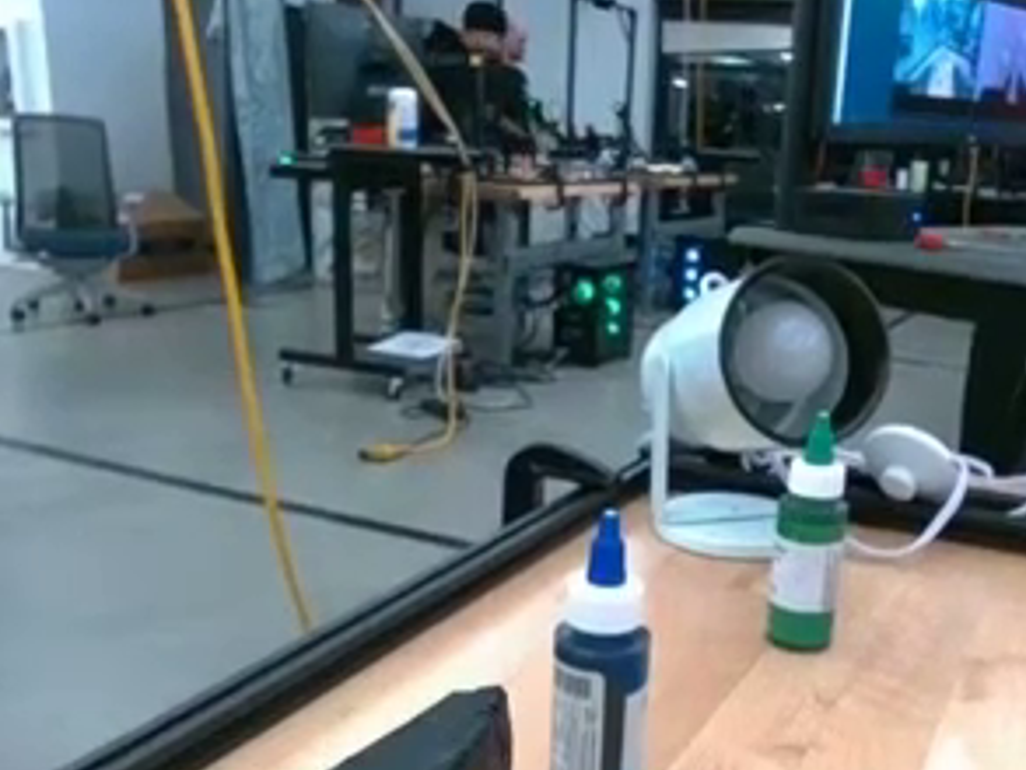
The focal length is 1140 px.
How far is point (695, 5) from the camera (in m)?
4.54
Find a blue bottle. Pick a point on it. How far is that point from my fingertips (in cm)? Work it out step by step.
Where the fingertips would meet: at (776, 709), depth ≈ 11.0 cm
Blue bottle: at (586, 705), depth ≈ 38.5 cm
Ahead = object depth - fingertip depth = 38.5 - 11.0 = 27.5 cm
Right of the fingertips ≈ -3.9 cm
Down from the fingertips ≈ 4.7 cm
Total distance = √(ahead² + right² + down²) = √(27.5² + (-3.9)² + 4.7²) = 28.2 cm
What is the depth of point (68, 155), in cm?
395.9
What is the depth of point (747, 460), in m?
0.75
